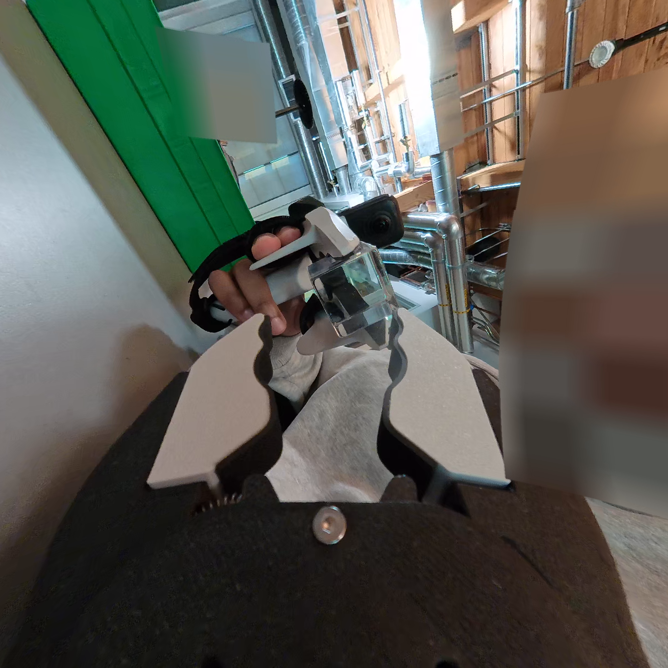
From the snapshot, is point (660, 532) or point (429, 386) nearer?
point (429, 386)

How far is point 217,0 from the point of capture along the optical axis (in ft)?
15.505

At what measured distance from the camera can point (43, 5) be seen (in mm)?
249

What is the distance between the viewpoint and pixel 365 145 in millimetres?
4231

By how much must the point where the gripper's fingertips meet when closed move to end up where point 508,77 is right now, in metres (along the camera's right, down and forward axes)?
(1.524, -2.230, 2.302)

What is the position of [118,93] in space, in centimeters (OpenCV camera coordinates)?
(-21.7, -24.2, 28.1)

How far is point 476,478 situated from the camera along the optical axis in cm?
6.1

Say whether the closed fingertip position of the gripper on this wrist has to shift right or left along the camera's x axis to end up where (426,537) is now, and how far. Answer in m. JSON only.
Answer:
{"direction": "right", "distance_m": 0.017}

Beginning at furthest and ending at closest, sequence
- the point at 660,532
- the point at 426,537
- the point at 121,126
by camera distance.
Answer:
1. the point at 121,126
2. the point at 660,532
3. the point at 426,537

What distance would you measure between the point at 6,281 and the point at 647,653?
33.0 cm

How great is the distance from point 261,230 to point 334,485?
240mm

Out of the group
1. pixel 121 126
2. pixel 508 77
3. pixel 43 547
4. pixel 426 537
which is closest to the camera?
pixel 426 537

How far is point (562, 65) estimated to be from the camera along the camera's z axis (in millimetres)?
2092

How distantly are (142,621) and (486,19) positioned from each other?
3.780 meters

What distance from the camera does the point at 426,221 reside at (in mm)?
2748

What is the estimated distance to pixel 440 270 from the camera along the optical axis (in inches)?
116.38

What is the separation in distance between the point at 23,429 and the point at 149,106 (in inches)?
13.72

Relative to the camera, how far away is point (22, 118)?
0.530ft

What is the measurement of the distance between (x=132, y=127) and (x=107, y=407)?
1.064ft

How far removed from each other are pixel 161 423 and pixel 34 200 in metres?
0.150

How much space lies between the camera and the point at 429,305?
11.437 ft

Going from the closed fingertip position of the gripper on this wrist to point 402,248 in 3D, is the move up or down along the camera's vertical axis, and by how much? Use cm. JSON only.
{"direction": "up", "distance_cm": 114.9}

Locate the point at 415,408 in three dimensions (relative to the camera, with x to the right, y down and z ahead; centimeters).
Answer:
(2.3, 2.1, 7.7)

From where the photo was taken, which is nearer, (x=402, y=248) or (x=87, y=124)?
(x=87, y=124)

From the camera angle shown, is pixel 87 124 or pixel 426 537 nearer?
pixel 426 537

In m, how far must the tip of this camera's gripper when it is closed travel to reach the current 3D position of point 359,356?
0.266

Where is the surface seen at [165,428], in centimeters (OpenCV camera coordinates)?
(-4.3, 2.4, 7.2)
